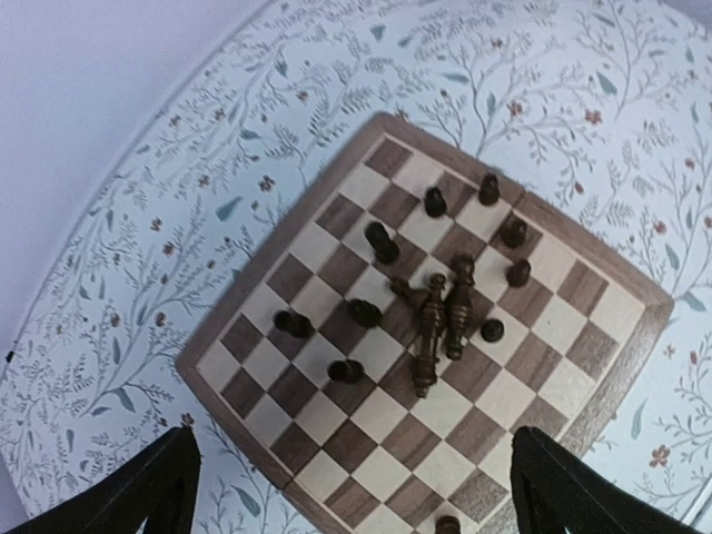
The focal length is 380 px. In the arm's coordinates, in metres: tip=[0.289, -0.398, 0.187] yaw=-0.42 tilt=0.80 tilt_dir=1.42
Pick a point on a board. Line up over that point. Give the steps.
Board: pixel (372, 458)
Where the gripper would land: (415, 410)
Gap right in the picture ≈ -0.029 m
Gap up in the picture ≈ -0.033 m
Picture right, in the arm's axes = (cos(yaw), sin(yaw)) = (cos(-0.42), sin(-0.42)) = (0.913, -0.408)
Picture up, in the arm's axes = (-sin(yaw), cos(yaw)) = (0.408, 0.913)
Move = gap right × picture right + gap up × picture up = -0.029 × (0.913, -0.408) + (-0.033) × (0.408, 0.913) = (-0.040, -0.018) m
Target = tip + move = (0.289, -0.398) + (-0.040, -0.018) = (0.249, -0.416) m
Distance to move = √((-0.040)² + (-0.018)²) = 0.044 m
Lined up before moving (within 0.02 m)? 0.044 ≥ 0.02, so no
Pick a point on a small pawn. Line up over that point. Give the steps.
Small pawn: pixel (436, 206)
Where the gripper would land: (415, 410)
Gap right in the picture ≈ 0.022 m
Gap up in the picture ≈ 0.139 m
Picture right, in the arm's axes = (cos(yaw), sin(yaw)) = (cos(-0.42), sin(-0.42)) = (0.913, -0.408)
Picture up, in the arm's axes = (-sin(yaw), cos(yaw)) = (0.408, 0.913)
Move = gap right × picture right + gap up × picture up = 0.022 × (0.913, -0.408) + 0.139 × (0.408, 0.913) = (0.077, 0.118) m
Target = tip + move = (0.289, -0.398) + (0.077, 0.118) = (0.366, -0.280) m
Distance to move = √(0.077² + 0.118²) = 0.141 m
Lined up before moving (within 0.02 m)? 0.141 ≥ 0.02, so no
